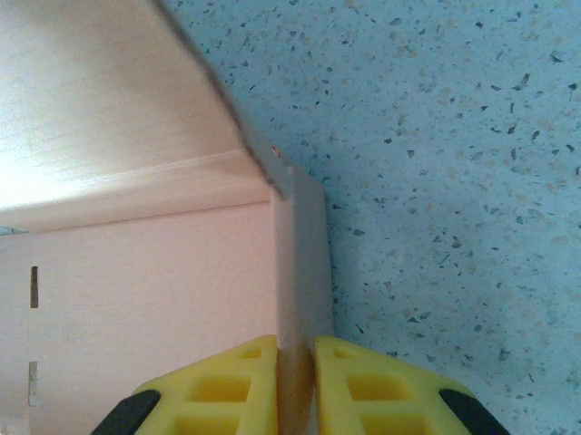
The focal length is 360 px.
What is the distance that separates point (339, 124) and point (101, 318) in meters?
0.127

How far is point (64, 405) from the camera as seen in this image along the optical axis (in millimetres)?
158

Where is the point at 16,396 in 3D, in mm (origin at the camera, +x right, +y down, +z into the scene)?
(-132, 84, 169)

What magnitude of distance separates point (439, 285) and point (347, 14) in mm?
98

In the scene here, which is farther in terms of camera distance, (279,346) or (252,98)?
(252,98)

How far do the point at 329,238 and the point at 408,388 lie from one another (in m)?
0.066

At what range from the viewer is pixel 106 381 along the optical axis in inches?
5.88

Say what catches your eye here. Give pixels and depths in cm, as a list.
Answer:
- paper box [136,271]: 14.6 cm

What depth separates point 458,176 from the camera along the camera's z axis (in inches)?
4.38

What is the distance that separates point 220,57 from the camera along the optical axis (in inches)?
5.60

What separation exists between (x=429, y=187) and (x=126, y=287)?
124mm

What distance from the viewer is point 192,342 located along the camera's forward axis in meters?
0.135

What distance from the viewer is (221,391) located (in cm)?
7.2

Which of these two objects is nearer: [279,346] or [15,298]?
[279,346]

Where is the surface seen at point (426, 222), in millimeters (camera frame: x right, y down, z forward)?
(43, 0, 114)

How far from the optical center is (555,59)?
0.338ft

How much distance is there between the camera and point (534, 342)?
4.06 inches

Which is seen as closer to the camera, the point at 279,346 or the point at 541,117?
the point at 279,346
